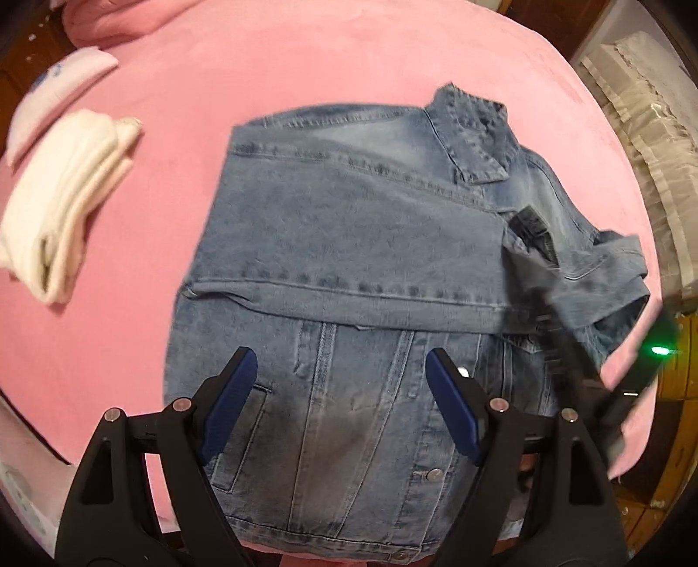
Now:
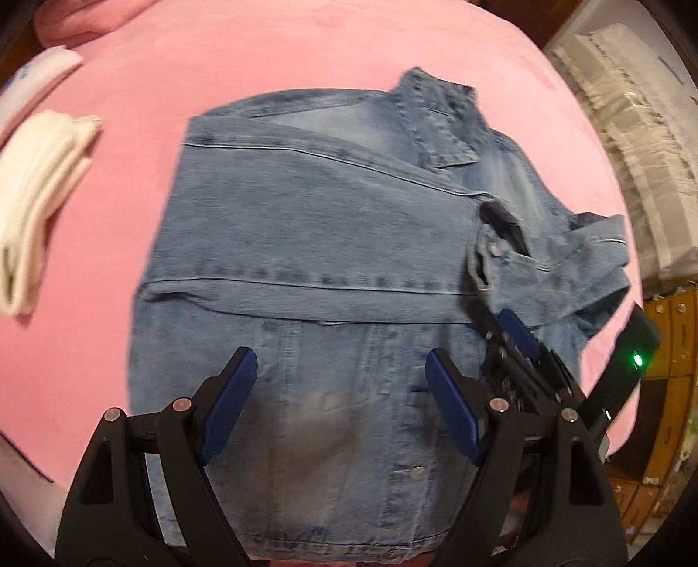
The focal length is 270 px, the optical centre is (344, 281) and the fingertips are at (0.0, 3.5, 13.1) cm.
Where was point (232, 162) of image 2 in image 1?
[275, 171]
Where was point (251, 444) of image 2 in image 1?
[280, 438]
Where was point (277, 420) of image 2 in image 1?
[307, 416]
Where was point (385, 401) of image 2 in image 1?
[411, 403]
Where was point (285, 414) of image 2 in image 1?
[316, 410]
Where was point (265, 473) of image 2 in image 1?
[291, 466]
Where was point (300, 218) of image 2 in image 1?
[340, 228]
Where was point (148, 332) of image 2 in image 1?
[189, 328]
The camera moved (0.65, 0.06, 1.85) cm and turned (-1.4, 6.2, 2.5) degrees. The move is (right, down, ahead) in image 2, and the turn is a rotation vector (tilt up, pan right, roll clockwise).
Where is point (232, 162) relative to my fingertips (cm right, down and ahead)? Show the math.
In image 1: (275, 171)
Lens distortion: too large to triangulate
Estimated depth: about 25.4 cm
Right of the camera: about -12.1 cm
Down from the camera: about -12.9 cm
Offset = (right, down, depth) - fingertips = (-12.1, -12.9, 25.4) - (0.0, 3.5, 13.1) = (-12.1, -16.4, 12.3) cm
Would closing now pinch that exact spot? no
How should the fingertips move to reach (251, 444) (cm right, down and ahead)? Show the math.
In image 1: (280, 438)
Lens distortion: too large to triangulate
Estimated depth: about 20.1 cm
Right of the camera: about -8.4 cm
Down from the camera: about 14.8 cm
Offset = (right, down, depth) - fingertips = (-8.4, 14.8, 20.1) - (0.0, 3.5, 13.1) = (-8.4, 11.3, 7.0) cm
Would closing now pinch that exact spot? no
